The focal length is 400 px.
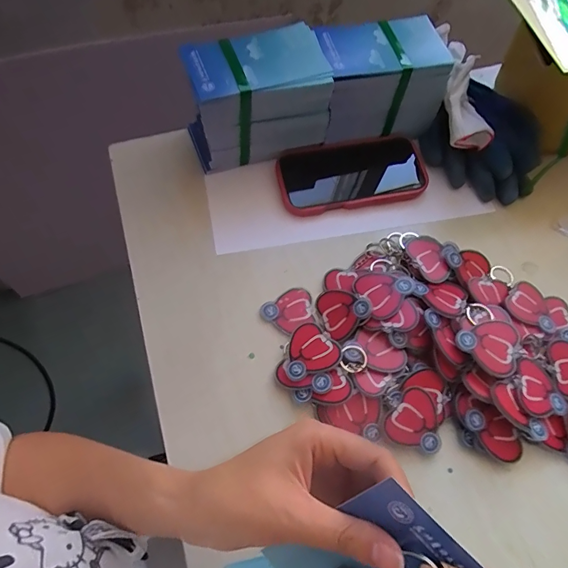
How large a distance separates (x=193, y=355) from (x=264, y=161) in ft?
0.812

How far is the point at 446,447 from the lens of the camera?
1.159ft

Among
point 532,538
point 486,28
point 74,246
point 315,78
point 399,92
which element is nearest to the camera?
point 532,538

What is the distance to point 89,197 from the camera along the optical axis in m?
1.192

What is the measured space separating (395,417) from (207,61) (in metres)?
0.390

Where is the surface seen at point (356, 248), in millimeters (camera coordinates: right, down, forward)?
(78, -38, 434)

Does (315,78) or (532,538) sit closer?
(532,538)

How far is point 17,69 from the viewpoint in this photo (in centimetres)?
76.0

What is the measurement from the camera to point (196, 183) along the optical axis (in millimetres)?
464

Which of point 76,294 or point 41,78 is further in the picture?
point 76,294

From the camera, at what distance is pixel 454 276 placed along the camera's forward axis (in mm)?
413

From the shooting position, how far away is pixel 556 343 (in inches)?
15.19

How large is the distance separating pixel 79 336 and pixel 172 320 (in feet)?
2.714

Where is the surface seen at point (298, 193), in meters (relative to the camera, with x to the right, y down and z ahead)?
(0.020, -0.127, 0.565)

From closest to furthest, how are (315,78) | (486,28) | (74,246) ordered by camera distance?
(315,78)
(486,28)
(74,246)

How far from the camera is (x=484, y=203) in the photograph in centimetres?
48.2

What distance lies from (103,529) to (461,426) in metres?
0.289

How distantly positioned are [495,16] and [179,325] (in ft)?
3.939

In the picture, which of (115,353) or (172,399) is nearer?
(172,399)

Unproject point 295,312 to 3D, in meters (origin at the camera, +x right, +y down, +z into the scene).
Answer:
(0.011, 0.028, 0.399)

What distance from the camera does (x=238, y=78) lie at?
1.323 feet

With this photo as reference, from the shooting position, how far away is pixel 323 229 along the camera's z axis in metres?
0.449

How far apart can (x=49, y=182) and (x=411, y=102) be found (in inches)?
38.32
